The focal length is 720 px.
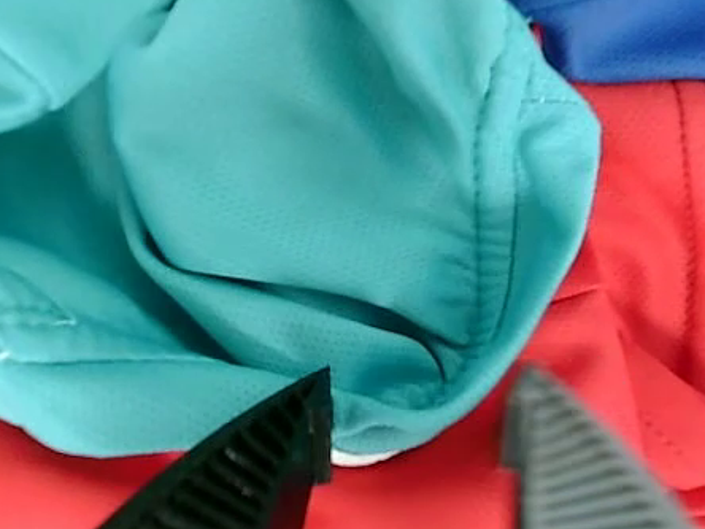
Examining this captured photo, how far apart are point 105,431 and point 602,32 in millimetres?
118

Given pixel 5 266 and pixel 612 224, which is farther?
pixel 612 224

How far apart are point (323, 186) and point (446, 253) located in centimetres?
2.6

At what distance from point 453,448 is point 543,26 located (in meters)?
0.081

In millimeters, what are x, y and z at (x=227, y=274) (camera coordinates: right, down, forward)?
(-23, 2, 132)

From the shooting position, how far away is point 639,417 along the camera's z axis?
0.438 feet

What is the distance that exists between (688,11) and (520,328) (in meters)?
0.070

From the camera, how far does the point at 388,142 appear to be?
0.131m

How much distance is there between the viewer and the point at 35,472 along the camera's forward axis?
13.6cm

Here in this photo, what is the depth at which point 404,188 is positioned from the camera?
0.132 meters

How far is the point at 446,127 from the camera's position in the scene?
126 millimetres

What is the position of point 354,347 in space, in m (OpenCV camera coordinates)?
(0.000, 0.015, 0.133)

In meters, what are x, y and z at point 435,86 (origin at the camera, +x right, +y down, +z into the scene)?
(0.014, -0.030, 0.123)

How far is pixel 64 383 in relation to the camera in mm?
128

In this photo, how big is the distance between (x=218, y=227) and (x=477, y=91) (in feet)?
0.171

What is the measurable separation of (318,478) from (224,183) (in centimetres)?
5.4

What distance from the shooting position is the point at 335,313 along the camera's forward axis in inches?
5.28

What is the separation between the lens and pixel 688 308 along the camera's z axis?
0.481ft

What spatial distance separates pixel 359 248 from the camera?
0.133m
